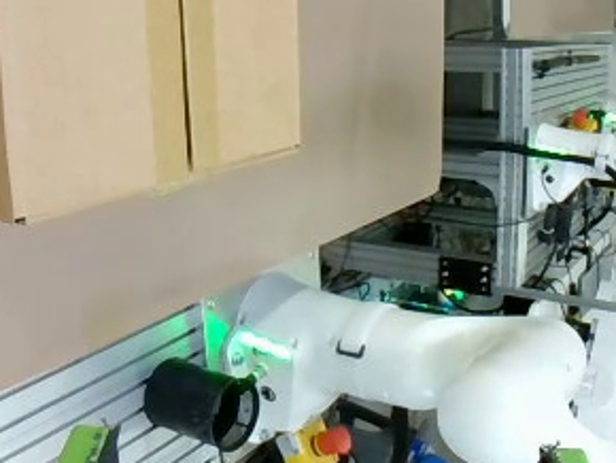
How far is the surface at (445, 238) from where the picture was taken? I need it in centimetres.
approximately 200.0 centimeters
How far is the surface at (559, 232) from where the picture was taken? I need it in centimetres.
approximately 200.0 centimeters
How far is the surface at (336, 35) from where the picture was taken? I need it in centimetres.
approximately 77.3 centimeters
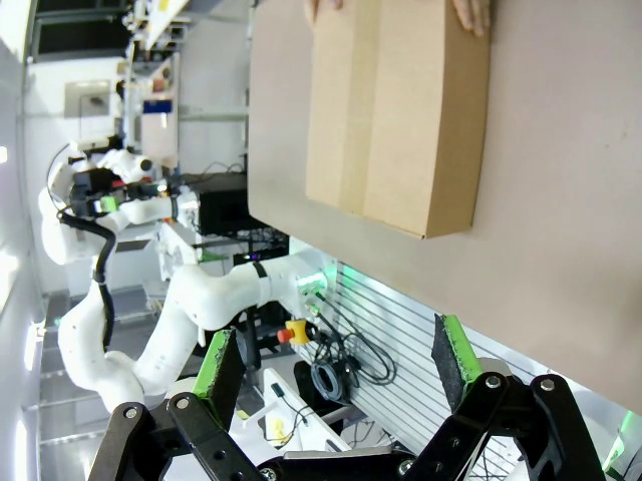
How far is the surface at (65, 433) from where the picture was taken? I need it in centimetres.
approximately 285.5 centimeters
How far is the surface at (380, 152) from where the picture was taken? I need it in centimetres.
approximately 44.2 centimeters
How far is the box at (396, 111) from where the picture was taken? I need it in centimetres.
approximately 40.7 centimeters
